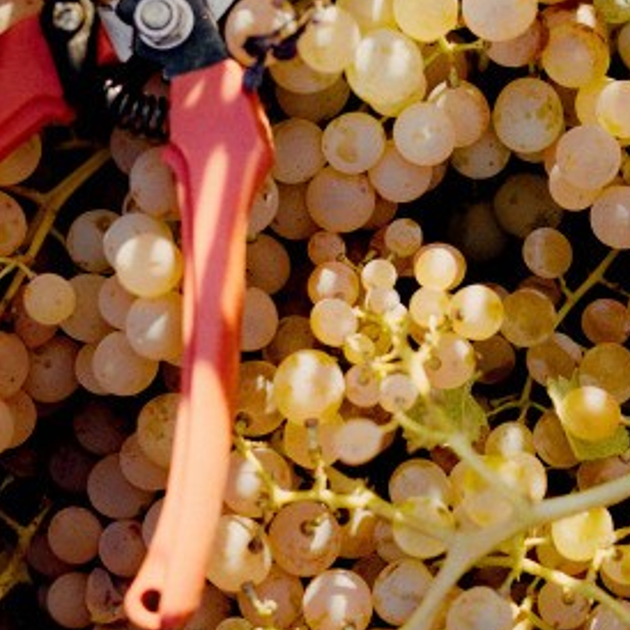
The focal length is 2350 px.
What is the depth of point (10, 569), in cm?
42.8
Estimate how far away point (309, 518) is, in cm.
41.4
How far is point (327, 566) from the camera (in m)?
0.419
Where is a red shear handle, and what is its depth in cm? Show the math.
Location: (210, 329)
Edges: (173, 628), (228, 63)
Size in the image = √((228 − 173)² + (628 − 63)²) = 568 px
True size ≈ 9.5 cm
Distance from the camera = focal length × true size / size in the image = 2350 × 9.5 / 568 = 39.3 cm
